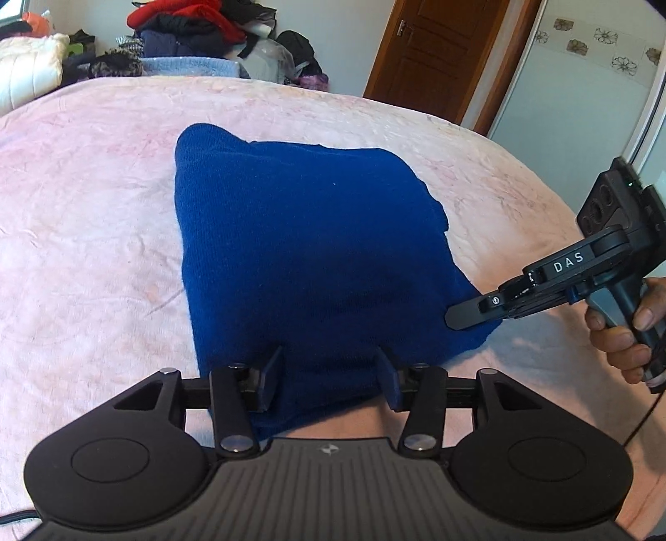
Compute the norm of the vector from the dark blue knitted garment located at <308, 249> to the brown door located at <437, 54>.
251.1 centimetres
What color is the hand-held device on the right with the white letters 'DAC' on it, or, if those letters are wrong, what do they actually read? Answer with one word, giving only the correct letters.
DAS
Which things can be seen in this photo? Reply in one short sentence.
A folded blue cloth item, a pale pink bed cover, a pile of clothes, a brown door, a frosted glass panel, a hand and black grippers are in view.
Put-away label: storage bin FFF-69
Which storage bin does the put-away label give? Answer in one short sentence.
The label gives storage bin FFF-69.
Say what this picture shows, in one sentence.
A folded blue fabric item lies on a pale pink bed cover while a hand on the right holds a black gripper device against its edge, with a heap of clothes and a door behind.
